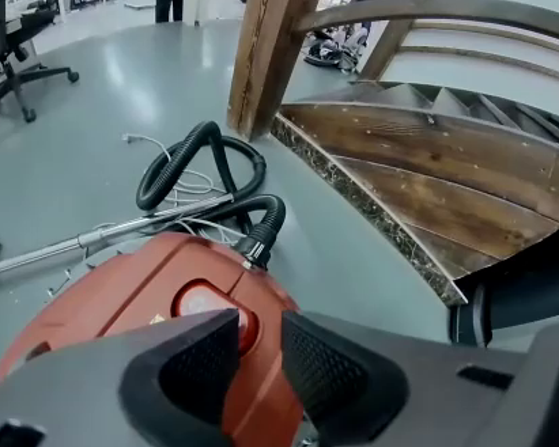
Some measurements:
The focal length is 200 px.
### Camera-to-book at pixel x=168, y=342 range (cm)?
The camera can't see the book from here.

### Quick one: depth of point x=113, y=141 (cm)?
Estimated at 61.1 cm.

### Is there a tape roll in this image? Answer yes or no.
No

